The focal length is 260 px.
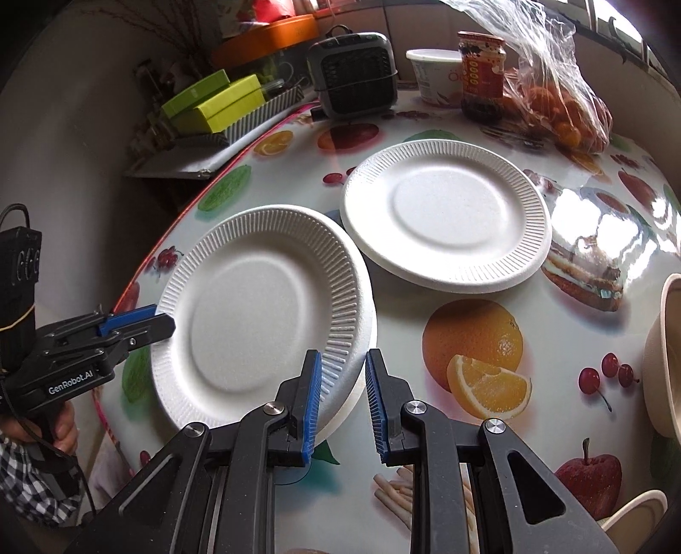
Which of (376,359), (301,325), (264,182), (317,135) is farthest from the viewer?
(317,135)

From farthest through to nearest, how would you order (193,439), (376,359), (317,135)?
(317,135)
(376,359)
(193,439)

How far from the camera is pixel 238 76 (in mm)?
477

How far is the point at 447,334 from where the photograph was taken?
0.481 ft

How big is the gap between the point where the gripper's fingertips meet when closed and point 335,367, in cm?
0.6

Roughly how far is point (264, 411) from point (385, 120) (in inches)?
14.59

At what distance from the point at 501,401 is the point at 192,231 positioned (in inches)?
13.36

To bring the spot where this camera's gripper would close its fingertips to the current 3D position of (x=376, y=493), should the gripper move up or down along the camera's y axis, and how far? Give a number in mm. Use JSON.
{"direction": "down", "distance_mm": 73}

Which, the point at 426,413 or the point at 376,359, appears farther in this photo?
the point at 376,359

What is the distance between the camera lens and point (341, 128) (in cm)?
31.9

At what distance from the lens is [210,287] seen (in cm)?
18.3

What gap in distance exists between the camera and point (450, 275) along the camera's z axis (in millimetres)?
151

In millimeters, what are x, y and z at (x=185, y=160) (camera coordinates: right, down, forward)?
(-353, -295, 469)

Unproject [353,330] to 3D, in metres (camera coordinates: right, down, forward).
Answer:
(0.007, 0.020, 0.127)

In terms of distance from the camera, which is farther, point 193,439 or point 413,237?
point 413,237

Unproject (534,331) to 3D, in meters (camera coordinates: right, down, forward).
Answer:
(0.122, 0.026, 0.130)

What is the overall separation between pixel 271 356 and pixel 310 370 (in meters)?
0.05

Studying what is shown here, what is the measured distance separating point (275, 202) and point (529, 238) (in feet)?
0.78

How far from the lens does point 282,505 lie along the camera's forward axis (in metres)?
0.11

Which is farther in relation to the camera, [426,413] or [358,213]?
[358,213]

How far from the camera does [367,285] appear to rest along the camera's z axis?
0.446 ft

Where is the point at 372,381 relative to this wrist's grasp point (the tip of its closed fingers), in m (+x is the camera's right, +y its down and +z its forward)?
(0.011, -0.002, -0.034)

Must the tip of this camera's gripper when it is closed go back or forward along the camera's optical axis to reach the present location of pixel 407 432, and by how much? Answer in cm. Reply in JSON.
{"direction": "back", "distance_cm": 5.9}

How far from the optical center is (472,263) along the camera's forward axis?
0.16 meters

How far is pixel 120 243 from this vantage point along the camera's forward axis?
0.77 m

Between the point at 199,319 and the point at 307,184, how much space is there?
0.17m

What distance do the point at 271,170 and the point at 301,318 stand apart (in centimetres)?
23.0
